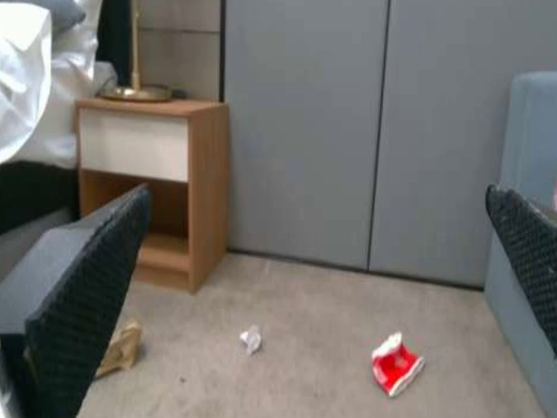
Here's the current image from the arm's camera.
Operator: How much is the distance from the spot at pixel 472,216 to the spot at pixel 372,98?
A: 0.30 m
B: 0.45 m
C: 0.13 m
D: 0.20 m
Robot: B
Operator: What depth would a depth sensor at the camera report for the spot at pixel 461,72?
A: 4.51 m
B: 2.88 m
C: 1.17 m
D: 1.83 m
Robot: C
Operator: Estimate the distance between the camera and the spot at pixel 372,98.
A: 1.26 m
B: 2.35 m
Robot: A
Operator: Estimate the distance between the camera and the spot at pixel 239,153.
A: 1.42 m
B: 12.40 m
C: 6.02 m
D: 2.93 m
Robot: A
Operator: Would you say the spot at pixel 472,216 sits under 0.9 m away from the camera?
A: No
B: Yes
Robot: A
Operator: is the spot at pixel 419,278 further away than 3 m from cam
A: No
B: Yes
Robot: A
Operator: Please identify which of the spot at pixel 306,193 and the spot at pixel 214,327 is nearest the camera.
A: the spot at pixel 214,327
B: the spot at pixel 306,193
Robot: A
